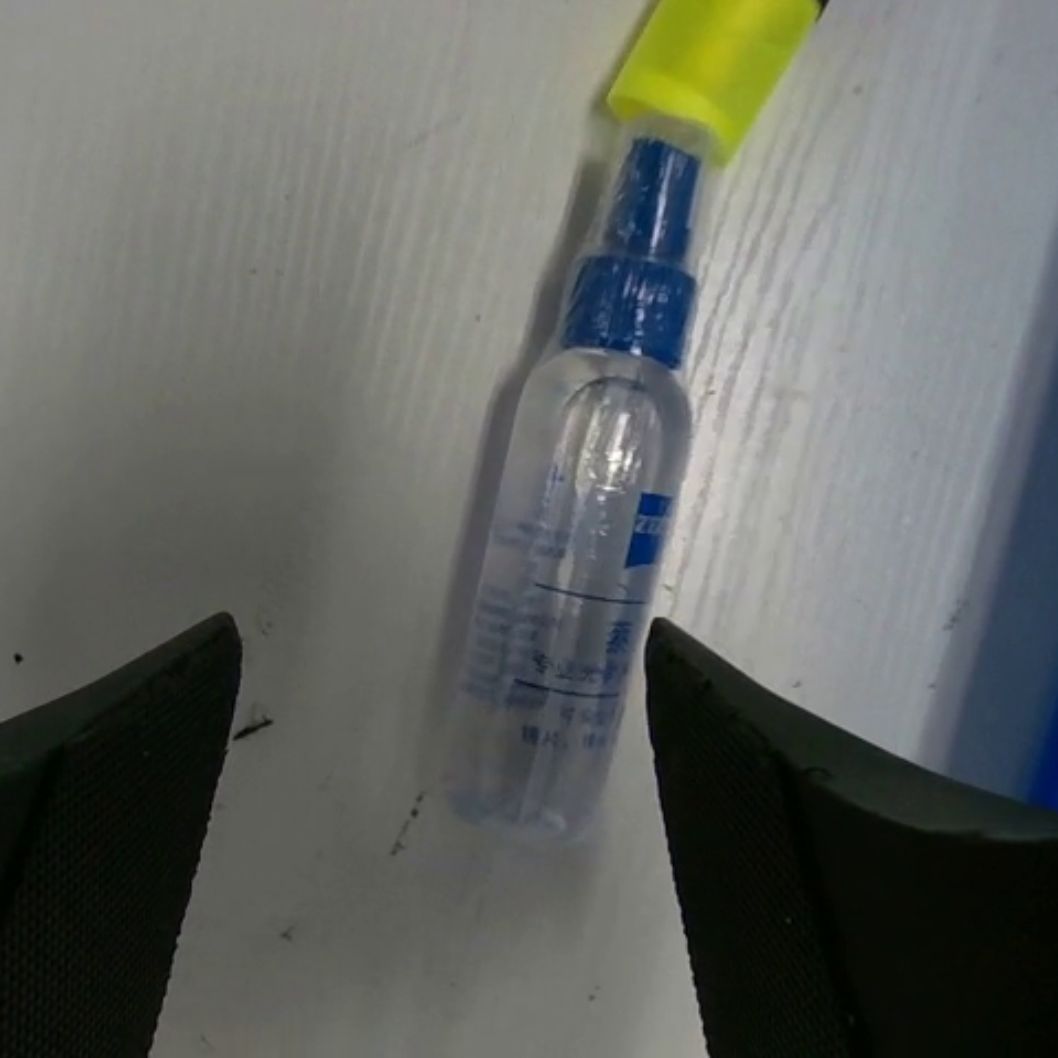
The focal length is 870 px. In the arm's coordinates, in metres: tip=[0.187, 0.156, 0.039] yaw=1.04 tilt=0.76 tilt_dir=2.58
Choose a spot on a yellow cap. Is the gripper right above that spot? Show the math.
Yellow cap: at (706, 60)
Where the gripper would land: (440, 603)
Error right in the picture ≈ 0.047 m
Error up in the picture ≈ 0.101 m
Picture right, in the arm's axes = (cos(yaw), sin(yaw)) = (cos(1.04), sin(1.04)) = (0.506, 0.862)
Picture up, in the arm's axes = (-sin(yaw), cos(yaw)) = (-0.862, 0.506)
Move = error right × picture right + error up × picture up = 0.047 × (0.506, 0.862) + 0.101 × (-0.862, 0.506) = (-0.063, 0.092) m
Goal = tip + move = (0.187, 0.156) + (-0.063, 0.092) = (0.124, 0.248) m
Distance to move = √((-0.063)² + 0.092²) = 0.112 m
Lined up (within 0.02 m)? 0.112 ≥ 0.02, so no
